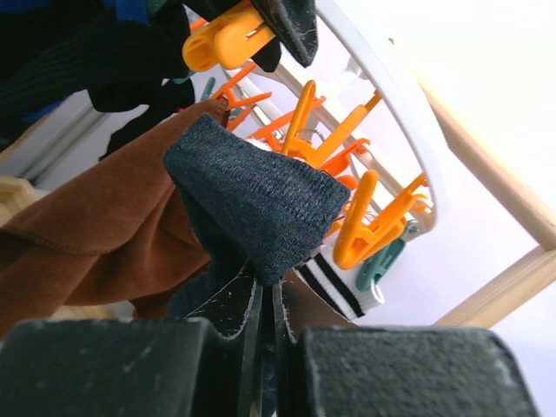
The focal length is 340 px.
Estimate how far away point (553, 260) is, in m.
0.29
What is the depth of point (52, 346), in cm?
3.2
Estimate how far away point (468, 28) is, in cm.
55.2
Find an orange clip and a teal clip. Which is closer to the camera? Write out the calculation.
Orange clip: pixel (236, 35), depth ≈ 13.3 cm
Teal clip: pixel (377, 265), depth ≈ 28.4 cm
Comparison: 13.3 < 28.4
Closer to the camera: orange clip
